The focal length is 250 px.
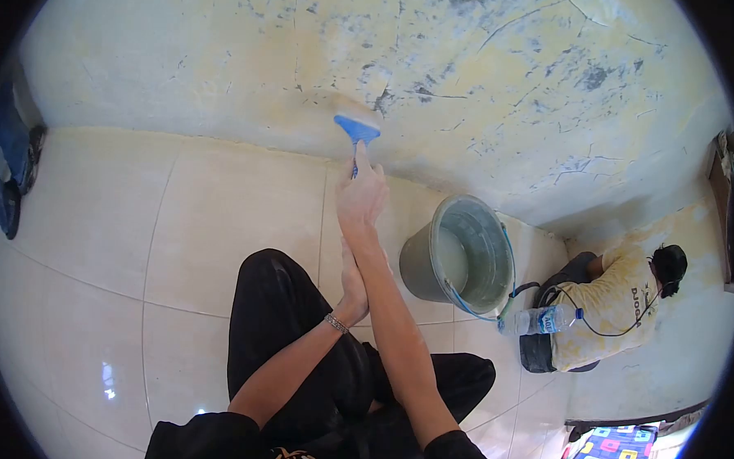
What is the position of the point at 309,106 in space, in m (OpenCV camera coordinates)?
(-0.114, -0.247, 0.456)

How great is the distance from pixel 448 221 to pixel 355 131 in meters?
0.366

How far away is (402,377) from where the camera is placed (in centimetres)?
28.8

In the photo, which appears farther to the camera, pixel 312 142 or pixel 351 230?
pixel 312 142

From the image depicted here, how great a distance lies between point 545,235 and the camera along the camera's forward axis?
108.8 centimetres

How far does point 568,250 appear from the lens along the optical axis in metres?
1.173

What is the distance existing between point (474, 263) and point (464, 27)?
57.8 centimetres

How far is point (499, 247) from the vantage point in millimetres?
602

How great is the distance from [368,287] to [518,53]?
46.2 centimetres

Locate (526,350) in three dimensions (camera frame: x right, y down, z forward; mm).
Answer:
(610, 457, 737)

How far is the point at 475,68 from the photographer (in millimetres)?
348

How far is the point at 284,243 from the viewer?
0.521 metres

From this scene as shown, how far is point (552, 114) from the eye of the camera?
0.408 meters

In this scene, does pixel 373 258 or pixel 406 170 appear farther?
pixel 406 170

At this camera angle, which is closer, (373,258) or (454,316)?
(373,258)

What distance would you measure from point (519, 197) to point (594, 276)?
20.59 inches

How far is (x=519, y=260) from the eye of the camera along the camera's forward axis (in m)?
0.955

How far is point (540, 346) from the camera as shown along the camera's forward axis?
69.6cm

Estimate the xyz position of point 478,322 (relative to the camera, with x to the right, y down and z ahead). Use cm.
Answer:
(36.1, 30.1, 71.9)

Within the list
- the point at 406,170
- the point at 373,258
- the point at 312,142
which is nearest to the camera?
the point at 373,258

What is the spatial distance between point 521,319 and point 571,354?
0.905 ft

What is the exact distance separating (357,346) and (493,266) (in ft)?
1.327

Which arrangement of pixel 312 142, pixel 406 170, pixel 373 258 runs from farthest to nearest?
pixel 406 170, pixel 312 142, pixel 373 258
